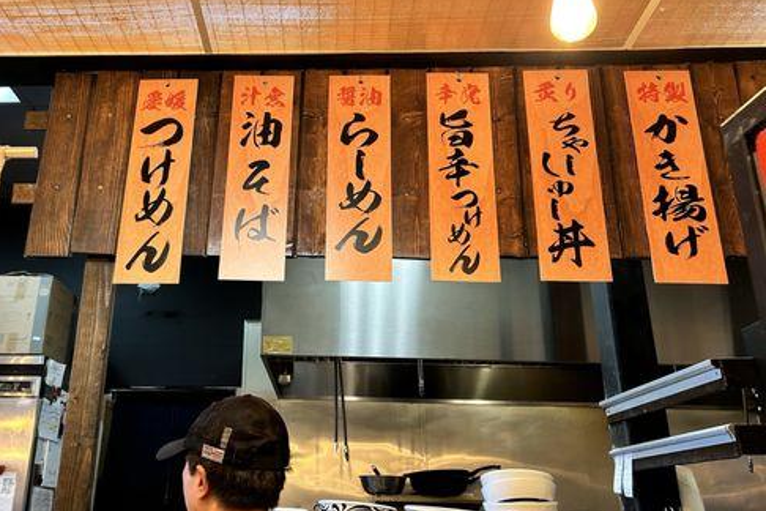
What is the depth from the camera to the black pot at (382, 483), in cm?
534.4
